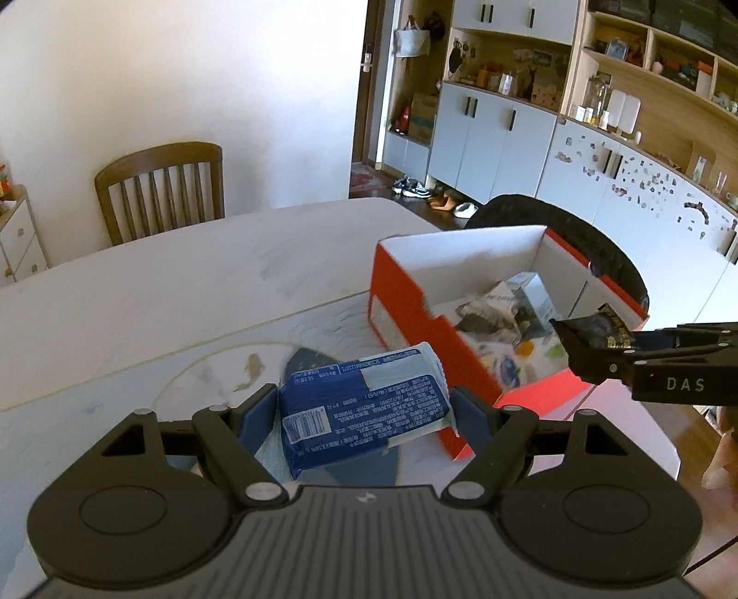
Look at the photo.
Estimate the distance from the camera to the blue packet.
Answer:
13.6 cm
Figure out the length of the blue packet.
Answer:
7.2 cm
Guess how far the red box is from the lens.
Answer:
33.4 cm
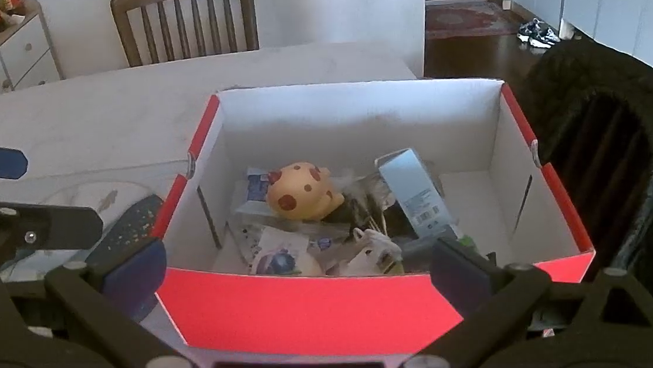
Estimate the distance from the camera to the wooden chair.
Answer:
134.2 cm
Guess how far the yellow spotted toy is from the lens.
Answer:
32.1 cm
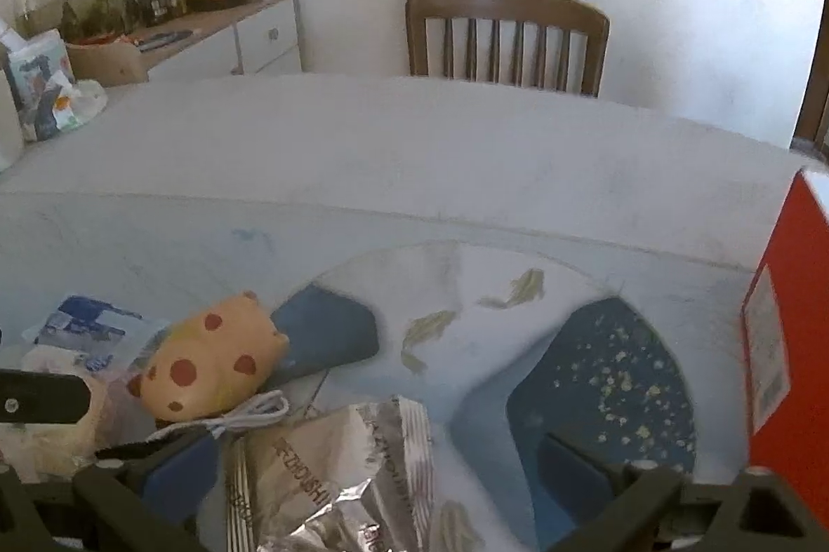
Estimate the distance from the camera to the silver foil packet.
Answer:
18.3 cm
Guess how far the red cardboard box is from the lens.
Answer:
16.5 cm
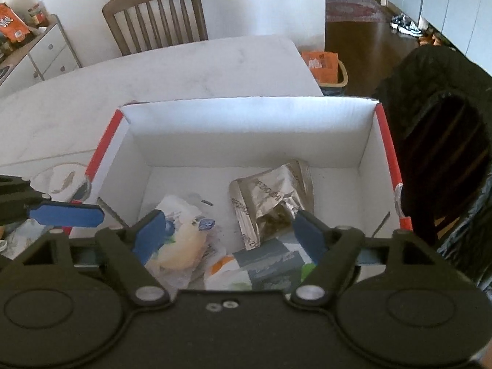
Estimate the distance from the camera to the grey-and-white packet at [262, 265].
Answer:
21.1 cm
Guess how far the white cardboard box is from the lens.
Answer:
28.1 cm
